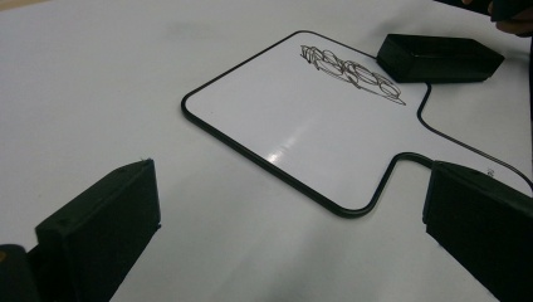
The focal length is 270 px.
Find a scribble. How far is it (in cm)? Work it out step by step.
Pixel: (347, 71)
Endpoints: (301, 49), (398, 95)
Span in the image = √((398 - 301)² + (95 - 49)²) = 107 px
Actual span ≈ 11.0 cm
Distance = focal length × actual span / span in the image = 270 × 11.0 / 107 = 27.8 cm
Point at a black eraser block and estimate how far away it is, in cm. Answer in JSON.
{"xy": [416, 58], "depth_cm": 25.4}
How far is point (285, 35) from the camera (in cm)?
32.2
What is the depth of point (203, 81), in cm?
24.7
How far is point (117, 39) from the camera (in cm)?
27.9
